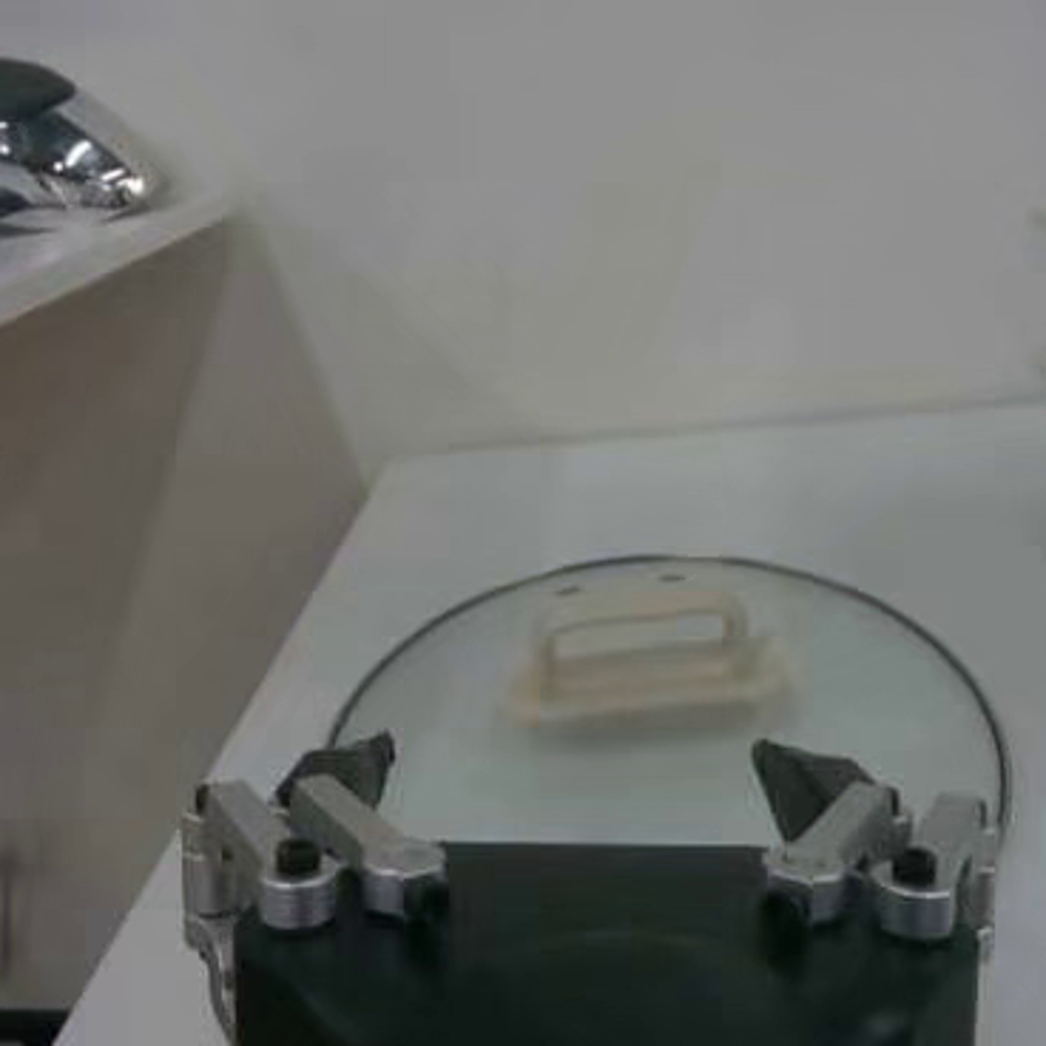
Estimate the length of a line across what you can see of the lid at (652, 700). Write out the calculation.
True size: about 28.0 cm
Edges: (351, 700), (984, 700)
Size in pixels = 984 - 351 = 633 px
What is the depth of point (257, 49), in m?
0.579
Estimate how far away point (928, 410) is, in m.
0.644
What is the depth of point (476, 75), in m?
0.575
